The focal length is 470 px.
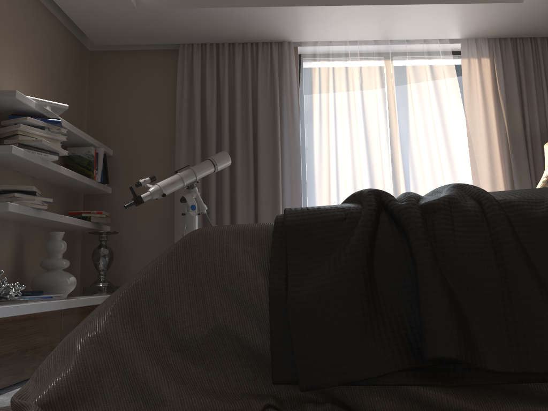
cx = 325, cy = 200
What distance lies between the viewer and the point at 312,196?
395 centimetres

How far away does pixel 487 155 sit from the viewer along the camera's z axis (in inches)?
159

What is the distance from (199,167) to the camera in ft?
10.8

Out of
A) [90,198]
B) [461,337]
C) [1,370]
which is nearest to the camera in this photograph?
[461,337]

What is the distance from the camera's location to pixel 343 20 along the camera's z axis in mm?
3793

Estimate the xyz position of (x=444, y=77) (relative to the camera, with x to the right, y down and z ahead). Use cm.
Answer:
(105, -109, 416)

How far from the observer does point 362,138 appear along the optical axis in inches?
161

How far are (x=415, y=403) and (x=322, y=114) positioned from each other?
3577 millimetres

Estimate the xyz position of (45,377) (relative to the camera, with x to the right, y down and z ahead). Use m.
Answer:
(-0.37, 0.23, 0.62)

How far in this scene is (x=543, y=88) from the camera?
4.09 meters

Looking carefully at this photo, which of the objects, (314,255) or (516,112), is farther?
(516,112)

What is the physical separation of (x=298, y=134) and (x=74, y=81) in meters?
1.88

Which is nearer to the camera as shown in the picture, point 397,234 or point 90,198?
point 397,234

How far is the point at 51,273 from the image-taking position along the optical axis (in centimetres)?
301

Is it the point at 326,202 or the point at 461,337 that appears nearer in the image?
the point at 461,337

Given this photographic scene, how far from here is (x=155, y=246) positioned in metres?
3.90

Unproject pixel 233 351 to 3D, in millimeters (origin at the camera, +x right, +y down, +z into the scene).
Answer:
(-126, 206, 643)

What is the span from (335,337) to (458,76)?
22.0 metres

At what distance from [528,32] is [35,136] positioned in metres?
3.90

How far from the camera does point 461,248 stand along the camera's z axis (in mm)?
617

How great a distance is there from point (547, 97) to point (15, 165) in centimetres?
406

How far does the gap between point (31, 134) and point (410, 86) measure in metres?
2.88

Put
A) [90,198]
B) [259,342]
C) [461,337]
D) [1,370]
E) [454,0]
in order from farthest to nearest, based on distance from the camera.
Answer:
[90,198] > [454,0] > [1,370] > [259,342] > [461,337]
